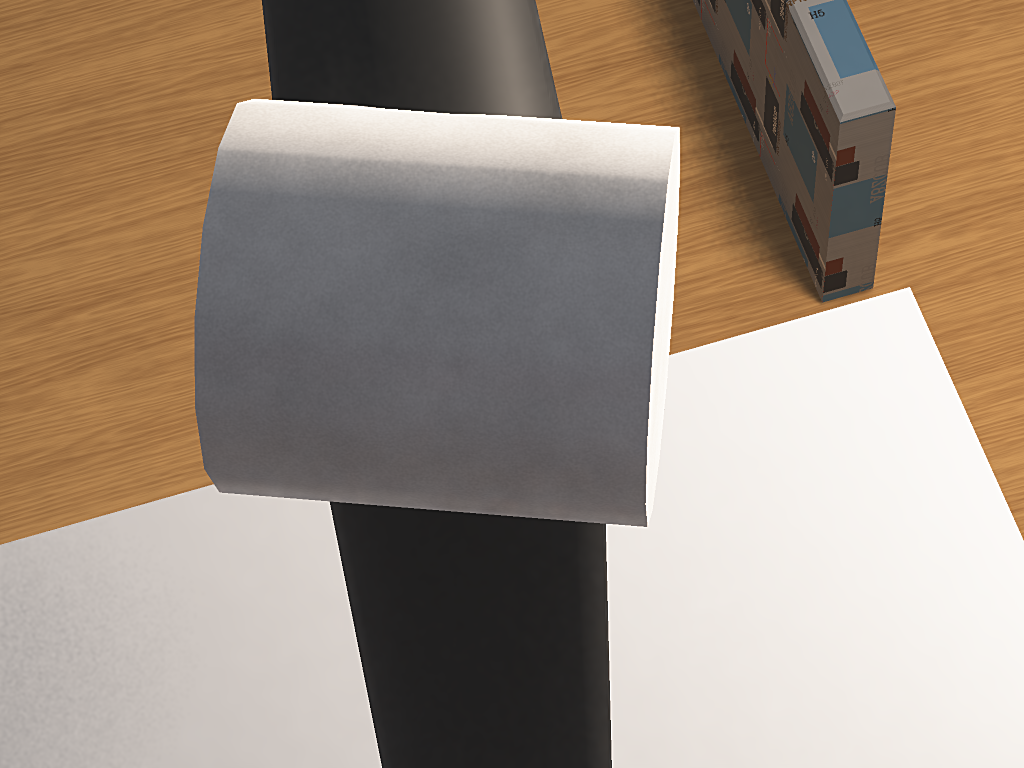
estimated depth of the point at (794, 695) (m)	1.2
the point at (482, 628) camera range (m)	0.7
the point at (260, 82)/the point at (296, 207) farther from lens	point at (260, 82)
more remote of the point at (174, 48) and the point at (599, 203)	point at (174, 48)
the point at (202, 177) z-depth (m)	2.5
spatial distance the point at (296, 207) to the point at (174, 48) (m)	2.0
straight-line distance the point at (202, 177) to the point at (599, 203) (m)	1.9
